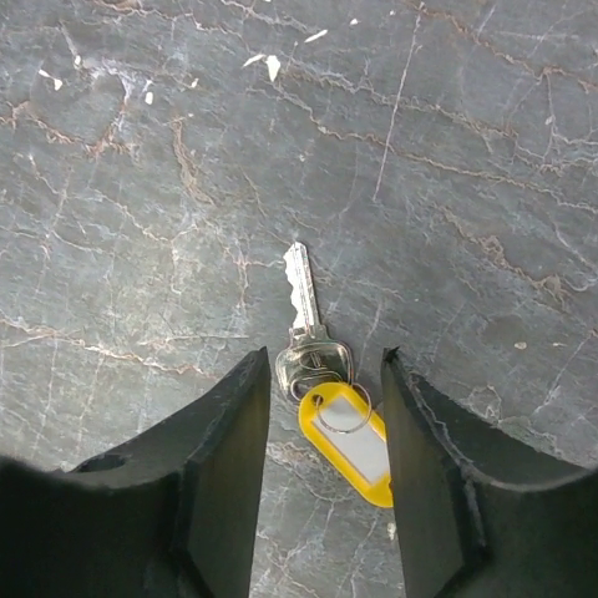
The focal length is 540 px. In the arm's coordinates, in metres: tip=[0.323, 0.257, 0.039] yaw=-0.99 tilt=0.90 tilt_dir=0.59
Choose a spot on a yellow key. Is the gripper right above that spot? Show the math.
Yellow key: pixel (332, 411)
Going straight down, the gripper lands at: (327, 352)
Offset right in the picture ≈ 0.001 m
Offset up in the picture ≈ -0.020 m
Picture right, in the arm's axes = (cos(yaw), sin(yaw)) = (cos(-0.99), sin(-0.99)) = (0.549, -0.836)
Picture up, in the arm's axes = (-sin(yaw), cos(yaw)) = (0.836, 0.549)
Move = offset right × picture right + offset up × picture up = 0.001 × (0.549, -0.836) + (-0.020) × (0.836, 0.549) = (-0.016, -0.012) m
New position = tip + move = (0.323, 0.257) + (-0.016, -0.012) = (0.307, 0.245) m
Distance to move = √((-0.016)² + (-0.012)²) = 0.02000 m
Lined up (within 0.02 m)? 0.02000 ≥ 0.02, so no
